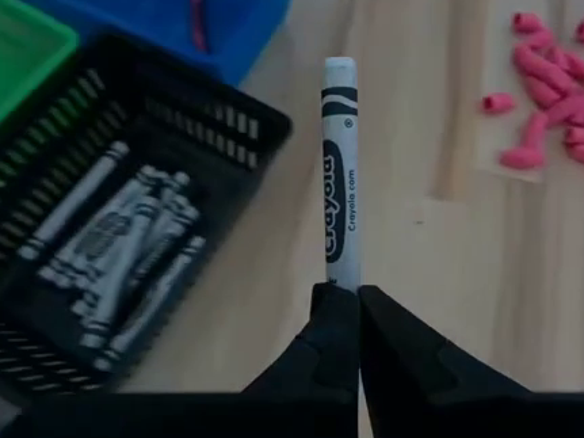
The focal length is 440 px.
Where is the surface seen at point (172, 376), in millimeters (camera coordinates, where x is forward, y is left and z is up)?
(214, 57, -76)

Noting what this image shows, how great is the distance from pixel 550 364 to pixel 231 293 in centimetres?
17.0

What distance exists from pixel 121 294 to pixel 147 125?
0.331 feet

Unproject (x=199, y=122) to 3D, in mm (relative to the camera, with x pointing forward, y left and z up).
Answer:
(241, 49, 52)

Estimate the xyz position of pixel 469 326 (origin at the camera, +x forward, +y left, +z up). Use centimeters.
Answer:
(22.6, -9.4, -5.6)

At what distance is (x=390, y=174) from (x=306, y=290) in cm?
8.6

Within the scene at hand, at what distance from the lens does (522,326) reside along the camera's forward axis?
8.88 inches

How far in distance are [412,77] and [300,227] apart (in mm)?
129

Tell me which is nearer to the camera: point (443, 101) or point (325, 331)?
point (325, 331)

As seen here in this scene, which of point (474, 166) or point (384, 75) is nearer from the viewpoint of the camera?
point (474, 166)

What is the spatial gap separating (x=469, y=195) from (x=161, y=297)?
0.180m

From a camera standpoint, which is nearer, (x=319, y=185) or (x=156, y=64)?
(x=156, y=64)

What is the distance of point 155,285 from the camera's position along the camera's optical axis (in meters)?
0.222

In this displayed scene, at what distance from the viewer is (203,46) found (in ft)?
0.943

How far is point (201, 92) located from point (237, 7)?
4.52 inches

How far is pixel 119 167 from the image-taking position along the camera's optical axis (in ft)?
0.818

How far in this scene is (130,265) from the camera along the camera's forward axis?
0.715ft

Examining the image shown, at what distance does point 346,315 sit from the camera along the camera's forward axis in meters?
0.086

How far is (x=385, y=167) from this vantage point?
0.856 feet

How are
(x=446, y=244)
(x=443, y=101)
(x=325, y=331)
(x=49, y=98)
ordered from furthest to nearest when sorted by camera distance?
(x=443, y=101) > (x=446, y=244) > (x=49, y=98) > (x=325, y=331)

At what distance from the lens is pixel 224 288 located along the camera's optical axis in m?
0.231

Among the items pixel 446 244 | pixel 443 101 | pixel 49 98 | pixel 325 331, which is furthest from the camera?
pixel 443 101

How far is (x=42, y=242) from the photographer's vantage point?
229mm
